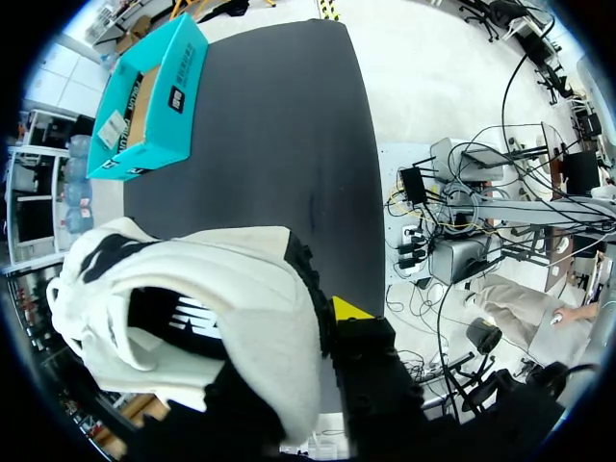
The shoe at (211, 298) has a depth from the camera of 2.7 inches.
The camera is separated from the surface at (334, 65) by 14.3 inches.
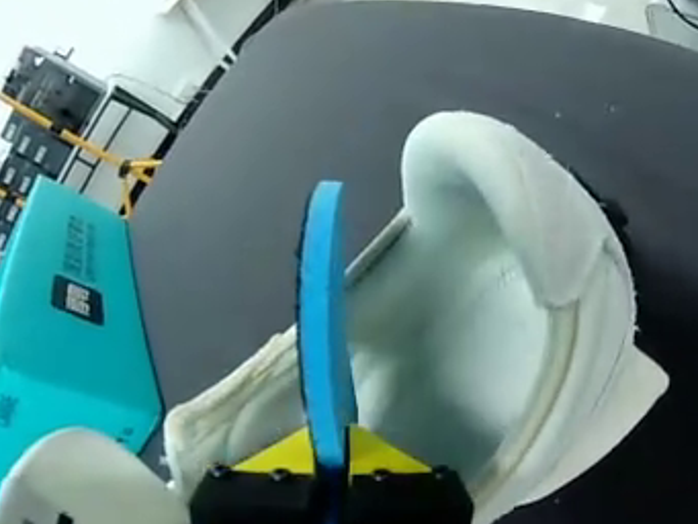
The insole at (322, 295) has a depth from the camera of 3.7 inches.
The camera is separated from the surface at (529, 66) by 8.8 inches.
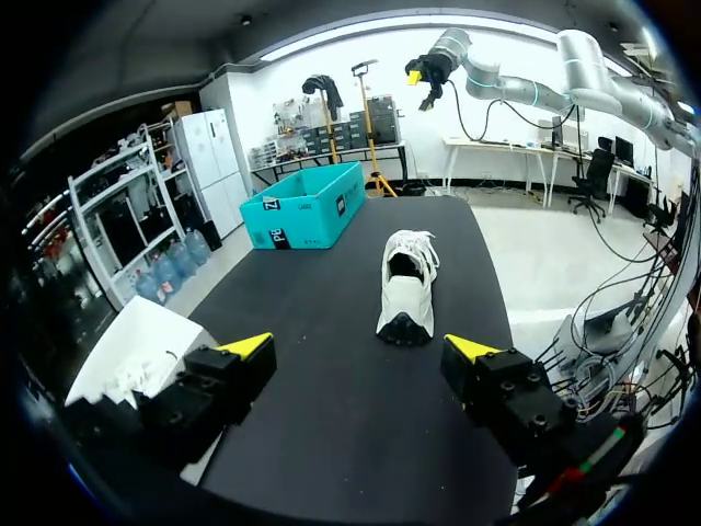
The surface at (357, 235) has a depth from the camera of 26.5 inches.
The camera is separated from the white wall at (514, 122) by 84.8 inches.
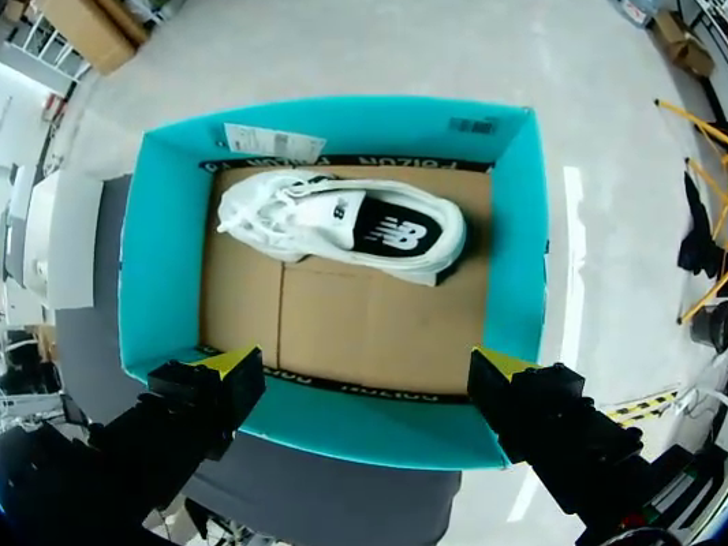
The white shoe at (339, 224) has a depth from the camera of 9.7 inches.
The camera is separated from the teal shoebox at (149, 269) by 11.1 inches.
